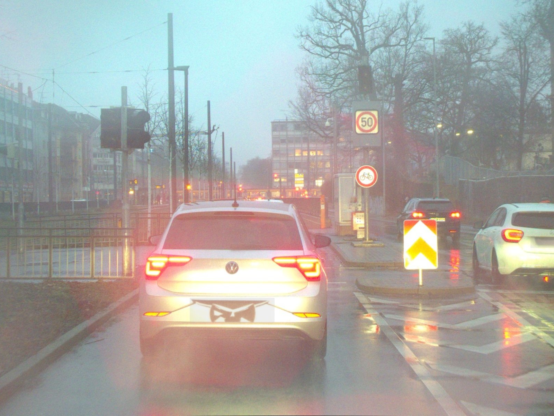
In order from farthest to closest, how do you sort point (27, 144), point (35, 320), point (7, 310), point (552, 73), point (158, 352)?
point (27, 144), point (552, 73), point (7, 310), point (35, 320), point (158, 352)

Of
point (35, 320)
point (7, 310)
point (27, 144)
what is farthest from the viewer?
point (27, 144)

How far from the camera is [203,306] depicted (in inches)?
389

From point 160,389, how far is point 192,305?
0.73m

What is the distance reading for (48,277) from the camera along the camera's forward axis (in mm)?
19734

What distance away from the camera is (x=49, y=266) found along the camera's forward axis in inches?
775

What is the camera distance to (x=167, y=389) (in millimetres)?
9677

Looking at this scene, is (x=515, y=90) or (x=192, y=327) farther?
(x=515, y=90)

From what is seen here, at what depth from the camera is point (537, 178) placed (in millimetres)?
17993

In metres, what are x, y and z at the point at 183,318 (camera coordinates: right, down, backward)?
(-0.78, 0.91, -9.90)

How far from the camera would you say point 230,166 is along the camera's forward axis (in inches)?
391

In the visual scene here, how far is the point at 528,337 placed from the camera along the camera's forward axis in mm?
19228

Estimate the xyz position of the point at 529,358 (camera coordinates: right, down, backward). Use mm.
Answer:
(4165, 2463, -19546)

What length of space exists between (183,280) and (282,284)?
2.72ft

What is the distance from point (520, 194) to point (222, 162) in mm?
9218

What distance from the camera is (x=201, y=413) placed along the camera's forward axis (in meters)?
9.76

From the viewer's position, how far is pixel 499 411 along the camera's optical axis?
17907 millimetres

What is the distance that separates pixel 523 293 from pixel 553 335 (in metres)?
1.81

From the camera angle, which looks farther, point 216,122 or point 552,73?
point 552,73

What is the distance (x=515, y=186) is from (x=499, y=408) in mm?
3348

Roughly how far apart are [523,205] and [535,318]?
171 centimetres

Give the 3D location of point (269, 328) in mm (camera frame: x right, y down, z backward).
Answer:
(-59, 996, -9922)

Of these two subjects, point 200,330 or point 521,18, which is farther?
point 521,18
